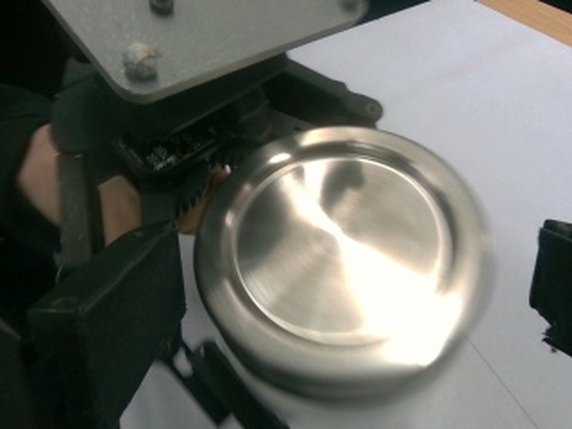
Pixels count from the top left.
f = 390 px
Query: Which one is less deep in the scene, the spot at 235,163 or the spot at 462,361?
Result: spot at 235,163
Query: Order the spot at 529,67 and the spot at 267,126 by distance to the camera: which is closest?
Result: spot at 267,126
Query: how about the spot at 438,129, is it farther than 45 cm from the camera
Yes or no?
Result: No
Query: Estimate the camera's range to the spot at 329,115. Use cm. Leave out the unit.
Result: 14.7
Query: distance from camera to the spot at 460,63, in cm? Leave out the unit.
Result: 39.9
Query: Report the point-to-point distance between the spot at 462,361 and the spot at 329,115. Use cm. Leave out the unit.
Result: 16.0
